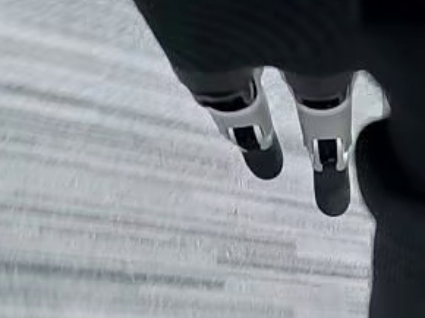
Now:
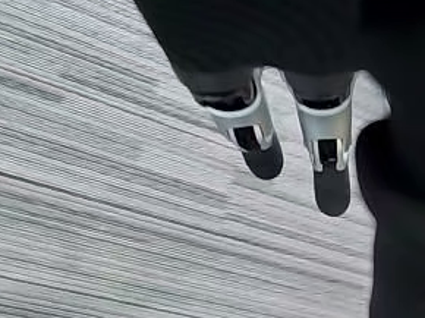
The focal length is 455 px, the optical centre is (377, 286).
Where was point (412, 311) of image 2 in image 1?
on the gripper
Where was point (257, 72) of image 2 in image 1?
on the gripper
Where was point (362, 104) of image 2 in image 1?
out of view
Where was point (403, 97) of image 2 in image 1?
on the gripper
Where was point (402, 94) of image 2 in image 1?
on the gripper
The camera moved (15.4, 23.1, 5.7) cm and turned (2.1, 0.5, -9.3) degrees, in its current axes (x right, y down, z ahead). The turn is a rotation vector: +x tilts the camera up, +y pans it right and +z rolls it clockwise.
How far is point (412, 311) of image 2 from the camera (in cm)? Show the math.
In image 1: it moves with the camera, so can't triangulate
Depth ≈ 6.7 cm
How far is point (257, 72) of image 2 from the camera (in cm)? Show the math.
In image 1: it moves with the camera, so can't triangulate
Depth ≈ 12.7 cm
